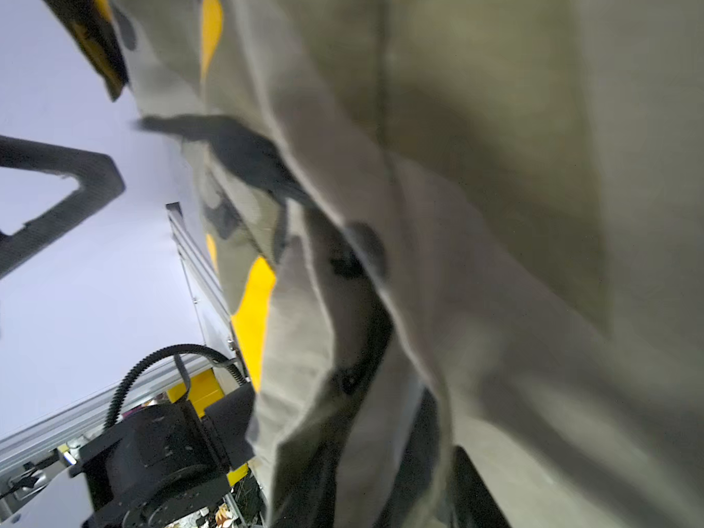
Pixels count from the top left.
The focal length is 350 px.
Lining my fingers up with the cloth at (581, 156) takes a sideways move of 1.1 inches to the right.
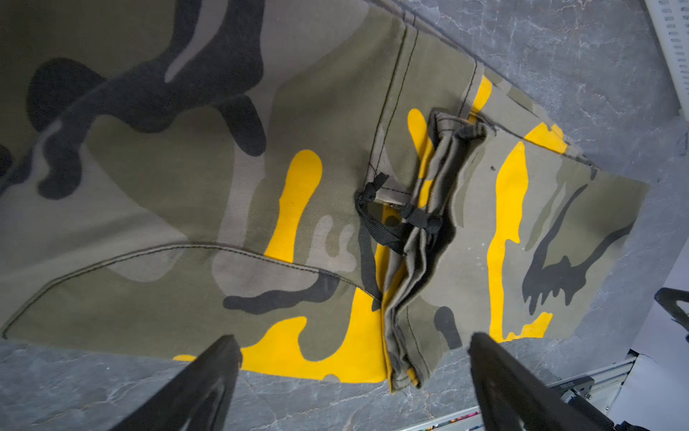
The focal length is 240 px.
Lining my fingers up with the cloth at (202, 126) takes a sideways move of 2.8 inches to the left.
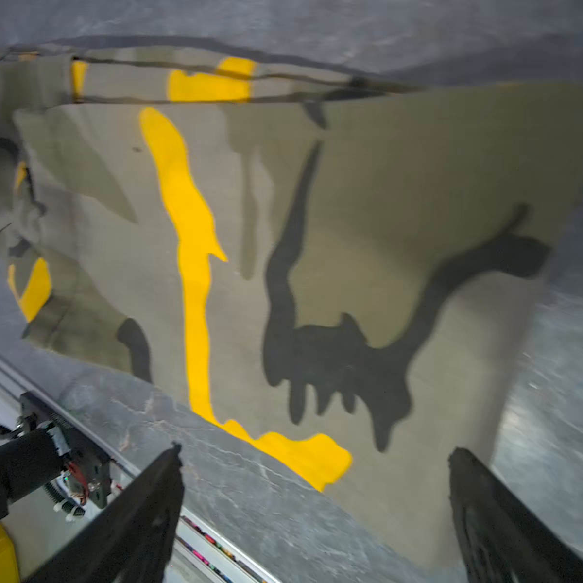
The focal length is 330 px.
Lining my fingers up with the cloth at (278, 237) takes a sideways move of 0.7 inches to the left.
